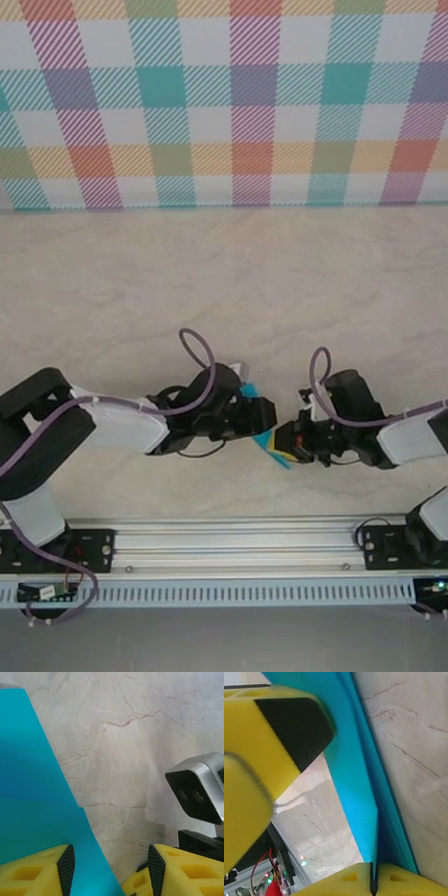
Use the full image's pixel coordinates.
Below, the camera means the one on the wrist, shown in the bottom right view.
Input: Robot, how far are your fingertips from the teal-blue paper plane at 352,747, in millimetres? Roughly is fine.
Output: The straight-line distance between the gripper tips and the teal-blue paper plane at 352,747 is 45 millimetres.
